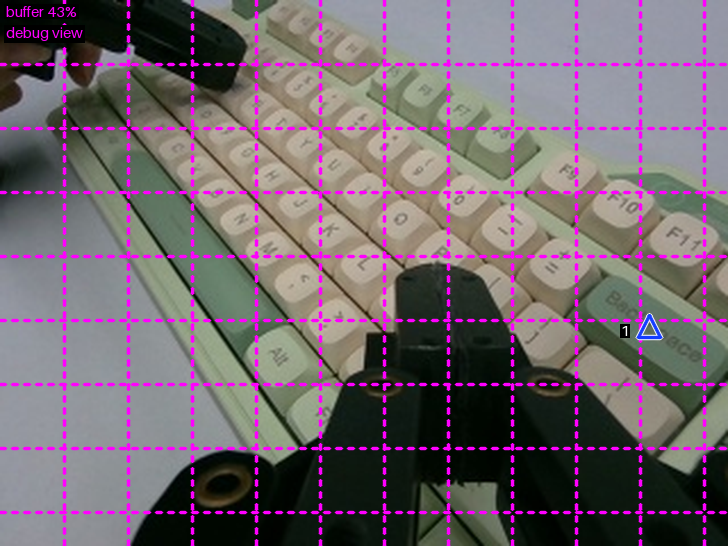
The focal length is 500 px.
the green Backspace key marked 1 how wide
Approx. 1.8 centimeters.
